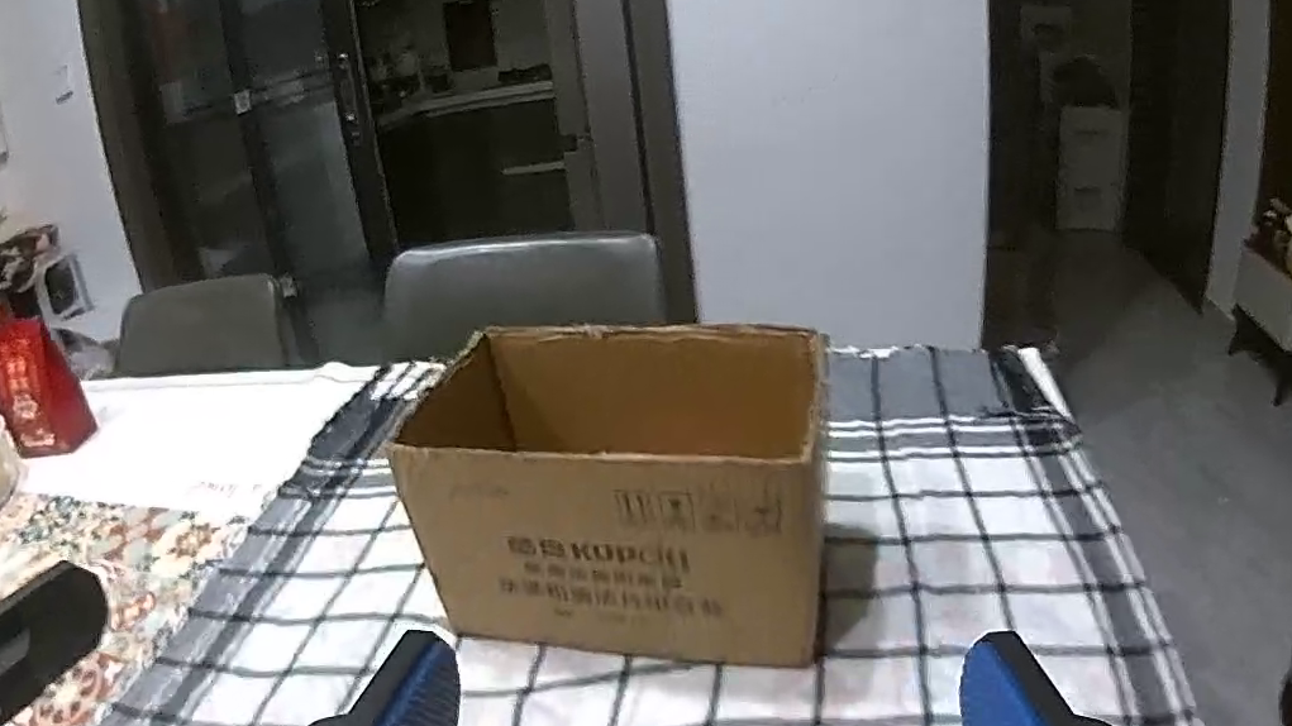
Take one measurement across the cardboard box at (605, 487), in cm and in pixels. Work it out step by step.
True size ≈ 20.5 cm
Edge pixels: (603, 650), (608, 329)
Size in the image = √((608 - 603)² + (650 - 329)²) = 321 px
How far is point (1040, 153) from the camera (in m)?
3.23
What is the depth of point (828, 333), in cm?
162.4
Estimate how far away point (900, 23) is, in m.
1.27
